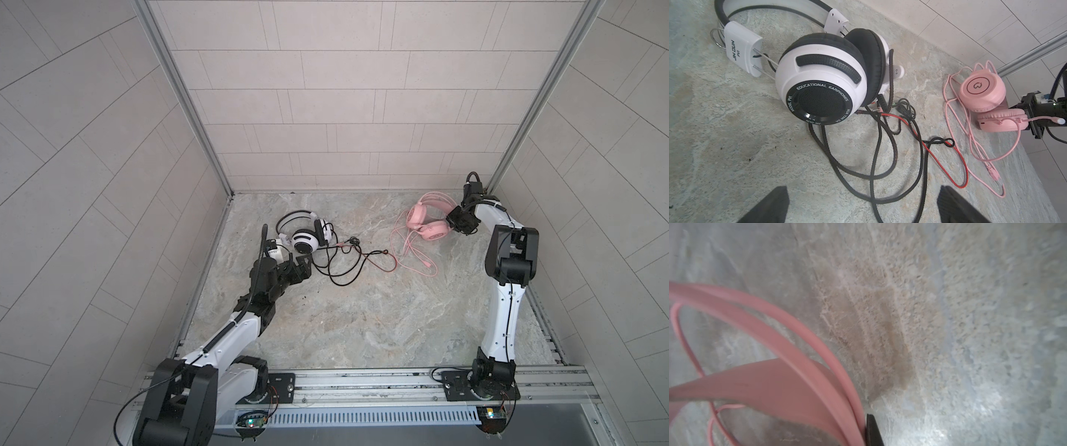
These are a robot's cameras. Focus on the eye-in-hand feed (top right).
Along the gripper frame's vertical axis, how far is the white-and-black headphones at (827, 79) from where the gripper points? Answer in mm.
Up 28 mm.
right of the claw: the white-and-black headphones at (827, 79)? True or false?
False.
